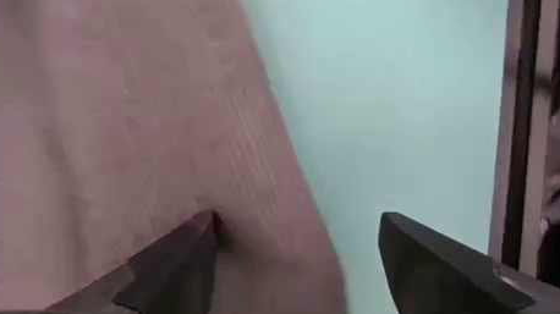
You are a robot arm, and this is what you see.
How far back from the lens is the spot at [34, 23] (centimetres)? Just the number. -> 11.3
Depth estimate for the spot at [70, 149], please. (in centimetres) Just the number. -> 11.3
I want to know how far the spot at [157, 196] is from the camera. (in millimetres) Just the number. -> 115
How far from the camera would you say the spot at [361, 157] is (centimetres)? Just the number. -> 11.8
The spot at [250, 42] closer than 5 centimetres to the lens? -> no
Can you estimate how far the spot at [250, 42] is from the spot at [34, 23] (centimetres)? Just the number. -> 6.3
